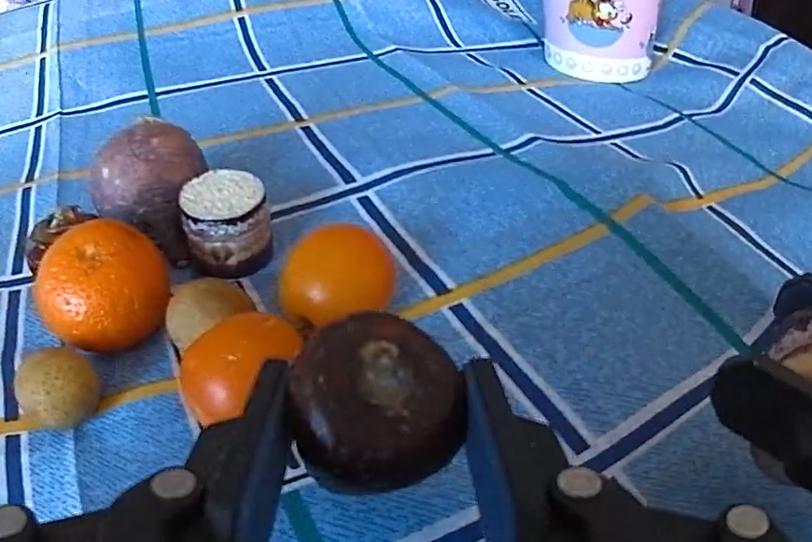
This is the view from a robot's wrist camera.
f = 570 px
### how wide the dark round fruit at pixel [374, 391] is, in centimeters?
3

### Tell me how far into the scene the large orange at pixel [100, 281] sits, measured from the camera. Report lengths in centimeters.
16

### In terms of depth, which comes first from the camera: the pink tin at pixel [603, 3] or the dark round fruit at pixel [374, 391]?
dark round fruit

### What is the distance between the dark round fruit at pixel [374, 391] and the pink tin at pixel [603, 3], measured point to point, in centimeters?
35

